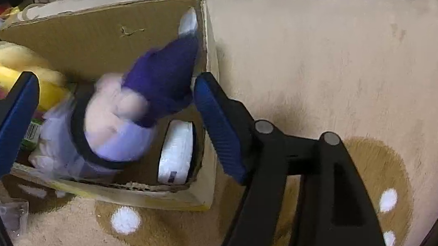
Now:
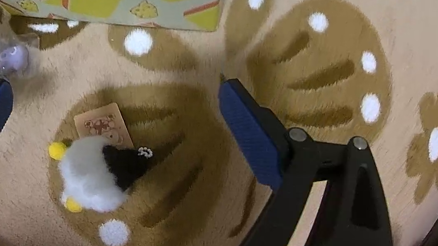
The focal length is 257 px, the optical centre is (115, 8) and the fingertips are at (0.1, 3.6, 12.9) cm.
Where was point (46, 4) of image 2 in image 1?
[34, 172]
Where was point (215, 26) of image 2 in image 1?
[208, 206]
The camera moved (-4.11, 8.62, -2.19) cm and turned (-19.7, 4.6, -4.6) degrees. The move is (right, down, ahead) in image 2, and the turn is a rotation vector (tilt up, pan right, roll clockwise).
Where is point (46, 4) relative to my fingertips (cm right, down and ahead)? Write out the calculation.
Match in image 1: (34, 172)
Lens distortion: too large to triangulate
Depth by eye: about 25.5 cm
Right of the camera: about -7.1 cm
Down from the camera: about -0.4 cm
Offset = (right, down, depth) - fingertips = (-7.1, -0.4, 25.5) - (0.1, 3.6, 12.9) = (-7.2, -4.0, 12.6) cm
Between the fingers? no
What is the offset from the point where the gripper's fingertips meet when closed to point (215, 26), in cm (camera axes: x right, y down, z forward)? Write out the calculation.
Match in image 1: (208, 206)
Lens distortion: too large to triangulate
Depth by eye: about 21.5 cm
Right of the camera: about 8.8 cm
Down from the camera: about 1.6 cm
Offset = (right, down, depth) - fingertips = (8.8, 1.6, 21.5) - (0.1, 3.6, 12.9) = (8.7, -2.0, 8.6) cm
Between the fingers? no
